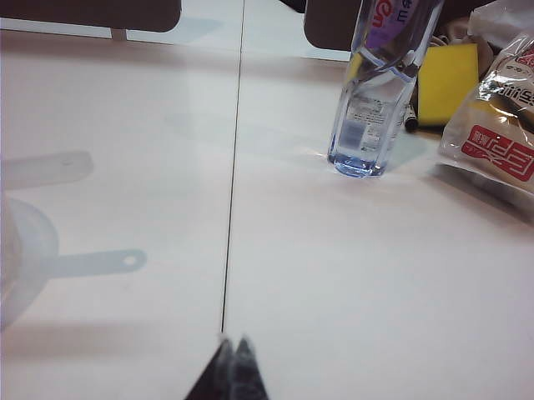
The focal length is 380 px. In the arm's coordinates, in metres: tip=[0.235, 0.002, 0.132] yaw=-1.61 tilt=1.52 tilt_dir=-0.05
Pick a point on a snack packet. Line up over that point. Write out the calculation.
Snack packet: pixel (501, 125)
Going straight down, the gripper lands: below the image
Error right in the image ~ 0.216 m
Error up in the image ~ 0.268 m
Image right, in the arm's axes = (cos(yaw), sin(yaw)) = (cos(-1.61), sin(-1.61)) = (-0.039, -0.999)
Image up, in the arm's axes = (-sin(yaw), cos(yaw)) = (0.999, -0.039)
Move = error right * image right + error up * image up = 0.216 * (-0.039, -0.999) + 0.268 * (0.999, -0.039) = (0.259, -0.226) m
New position = tip + move = (0.235, 0.002) + (0.259, -0.226) = (0.494, -0.224) m
Length of the move = sqrt(0.259**2 + (-0.226)**2) = 0.344 m
Lined up to begin with (within 0.02 m)? 0.344 >= 0.02, so no
